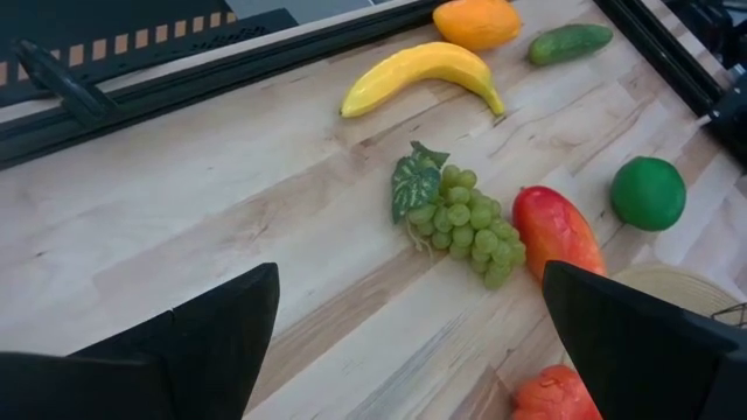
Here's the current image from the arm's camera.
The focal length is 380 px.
If this photo were rotated 90 degrees clockwise, would the mango end up nearer the top or bottom? Bottom.
To push the mango off the farther of the photo's left and right edges, which side of it do I poke, left or right? Right.
